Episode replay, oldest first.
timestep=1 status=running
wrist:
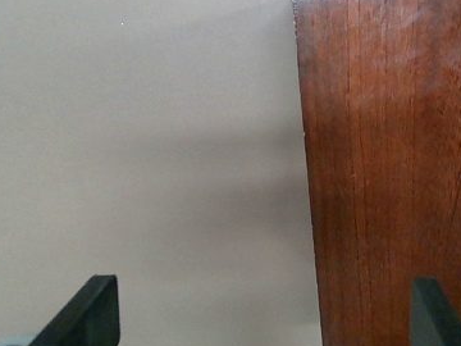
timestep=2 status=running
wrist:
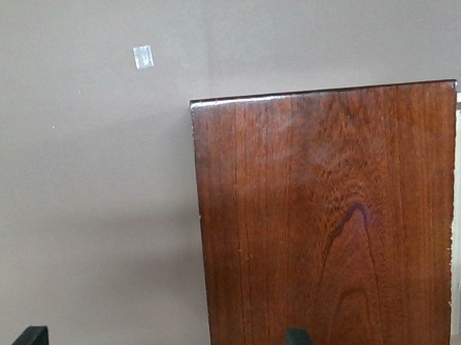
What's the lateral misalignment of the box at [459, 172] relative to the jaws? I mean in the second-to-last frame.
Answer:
The left/right gap between the gripper fingers and the box at [459, 172] measures 14.2 cm right.
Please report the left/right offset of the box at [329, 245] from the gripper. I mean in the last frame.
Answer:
The lateral move that lines the hand up with the box at [329, 245] is 14.8 cm right.
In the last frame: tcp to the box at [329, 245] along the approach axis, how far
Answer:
The along-axis distance from the fingertips to the box at [329, 245] works out to 23.9 cm.
